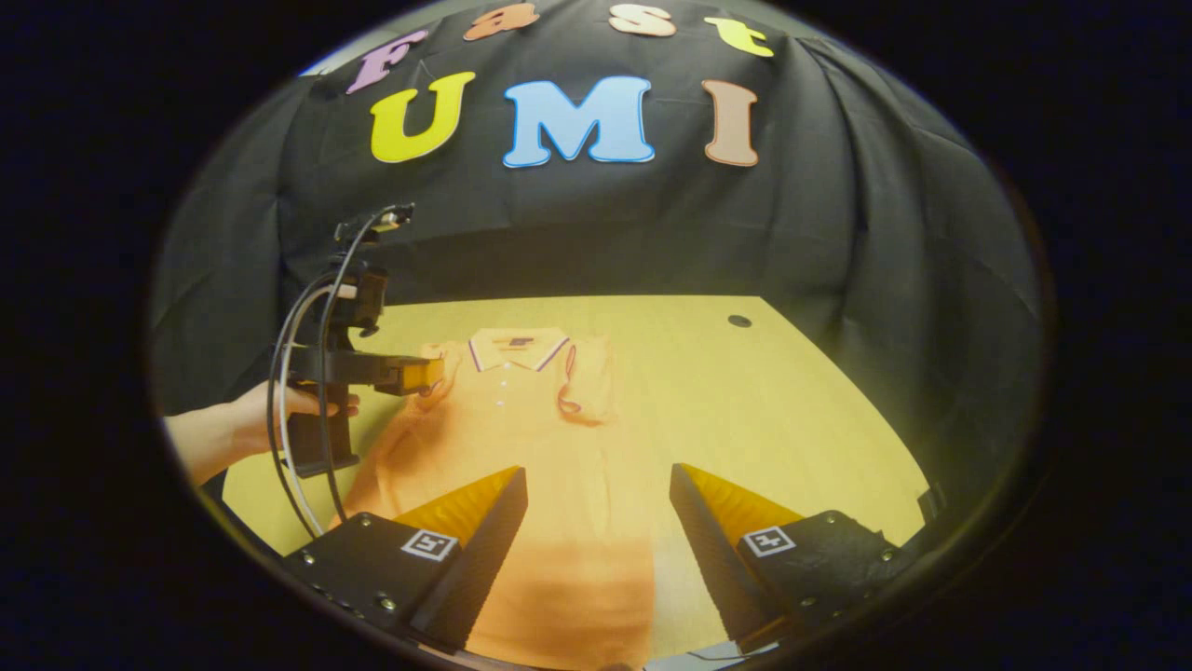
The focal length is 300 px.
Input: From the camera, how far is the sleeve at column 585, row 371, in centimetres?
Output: roughly 40.9 centimetres
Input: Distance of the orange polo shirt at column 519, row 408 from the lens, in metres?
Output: roughly 0.363 metres
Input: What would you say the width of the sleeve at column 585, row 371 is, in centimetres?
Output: roughly 7.3 centimetres
